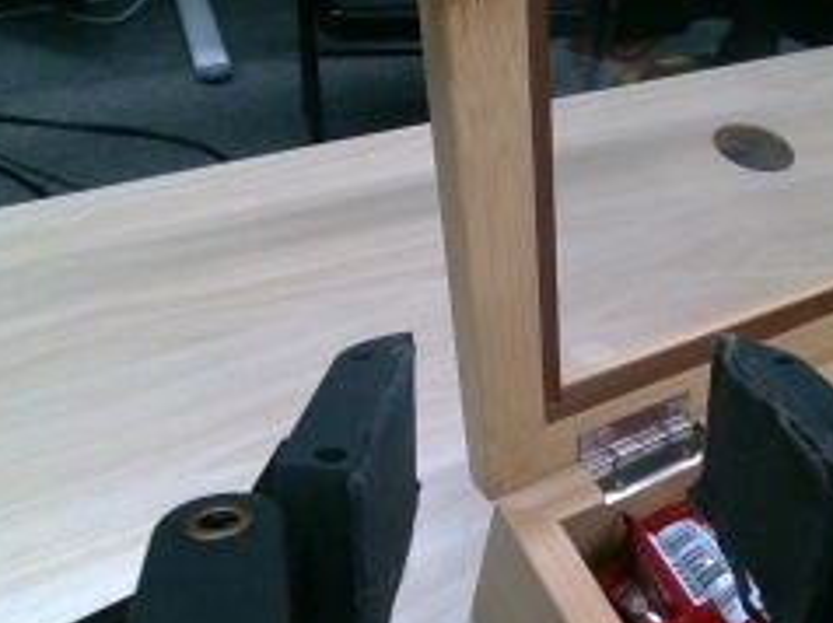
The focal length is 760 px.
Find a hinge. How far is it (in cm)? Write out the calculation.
Location: (642, 446)
Edges: (629, 418), (657, 481)
Apparent span = sqrt((657 - 629)^2 + (481 - 418)^2) = 69 px
Physical span: about 1.9 cm
Depth = focal length * physical span / apparent span = 760 * 1.9 / 69 = 20.9 cm
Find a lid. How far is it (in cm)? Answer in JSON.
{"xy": [652, 246], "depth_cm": 19.7}
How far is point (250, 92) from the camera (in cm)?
152.9
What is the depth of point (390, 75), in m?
1.63
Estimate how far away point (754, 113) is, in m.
0.20
